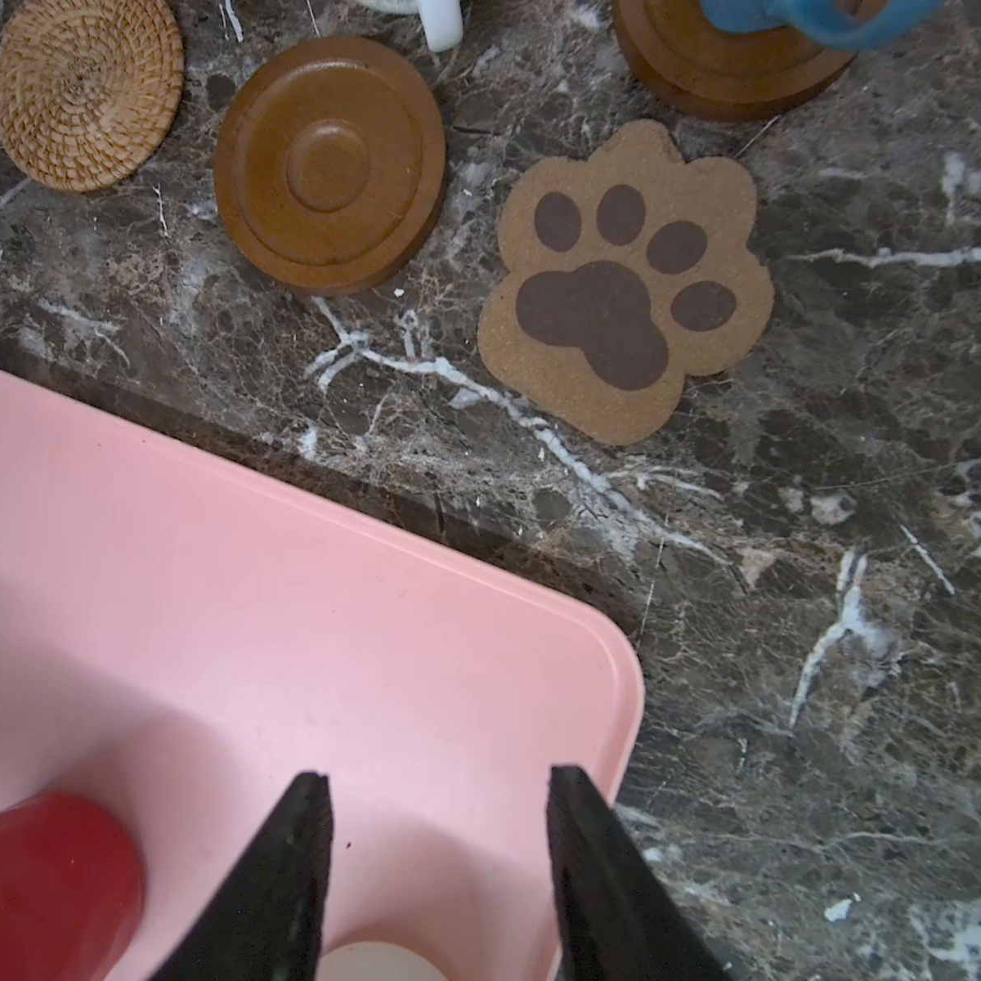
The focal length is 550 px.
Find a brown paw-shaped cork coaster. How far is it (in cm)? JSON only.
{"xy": [633, 297], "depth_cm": 23.0}
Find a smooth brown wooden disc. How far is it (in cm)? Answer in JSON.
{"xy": [329, 168], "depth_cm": 25.2}
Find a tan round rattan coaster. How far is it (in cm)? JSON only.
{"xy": [89, 63], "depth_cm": 27.4}
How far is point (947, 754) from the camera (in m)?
0.212
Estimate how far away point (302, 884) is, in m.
0.076
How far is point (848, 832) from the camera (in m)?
0.216
